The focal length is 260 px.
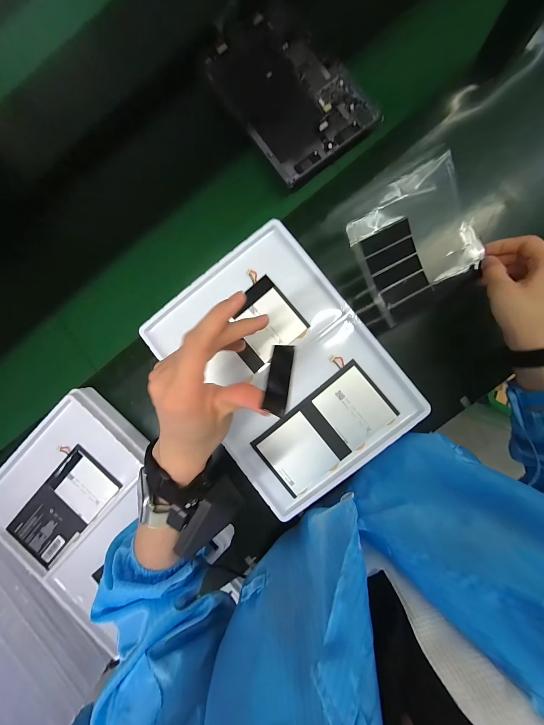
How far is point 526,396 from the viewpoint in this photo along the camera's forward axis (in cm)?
30.6

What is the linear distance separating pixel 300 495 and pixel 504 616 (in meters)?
0.22

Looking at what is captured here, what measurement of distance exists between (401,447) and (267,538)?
0.26 metres

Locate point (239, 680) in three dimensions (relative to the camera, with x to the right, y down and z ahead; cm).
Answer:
(-2.6, 25.3, 21.0)

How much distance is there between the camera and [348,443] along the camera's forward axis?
0.34 meters

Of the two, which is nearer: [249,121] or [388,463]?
[388,463]

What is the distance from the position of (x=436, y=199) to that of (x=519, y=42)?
0.19 meters

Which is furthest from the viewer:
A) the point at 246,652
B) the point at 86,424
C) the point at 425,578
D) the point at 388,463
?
the point at 86,424

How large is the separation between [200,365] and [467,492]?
0.900ft

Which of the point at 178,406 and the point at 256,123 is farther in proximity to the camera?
the point at 256,123

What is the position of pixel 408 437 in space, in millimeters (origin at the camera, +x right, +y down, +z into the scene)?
(177, 97, 341)

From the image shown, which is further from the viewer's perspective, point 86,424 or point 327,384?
point 86,424

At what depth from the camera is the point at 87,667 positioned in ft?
1.21

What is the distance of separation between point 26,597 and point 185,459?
0.41 meters

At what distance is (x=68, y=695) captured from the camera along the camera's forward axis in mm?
341

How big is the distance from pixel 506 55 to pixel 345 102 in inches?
7.94

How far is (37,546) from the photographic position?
39.1 cm

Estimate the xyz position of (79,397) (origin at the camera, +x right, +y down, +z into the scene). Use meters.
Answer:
(-0.287, 0.052, 0.392)

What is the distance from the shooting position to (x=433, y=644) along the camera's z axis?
165mm

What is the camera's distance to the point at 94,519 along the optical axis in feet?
1.29

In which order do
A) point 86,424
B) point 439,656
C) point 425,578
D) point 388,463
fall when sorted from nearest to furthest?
1. point 439,656
2. point 425,578
3. point 388,463
4. point 86,424

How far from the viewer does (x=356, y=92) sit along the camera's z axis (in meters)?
0.38

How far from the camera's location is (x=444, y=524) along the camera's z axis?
9.43 inches
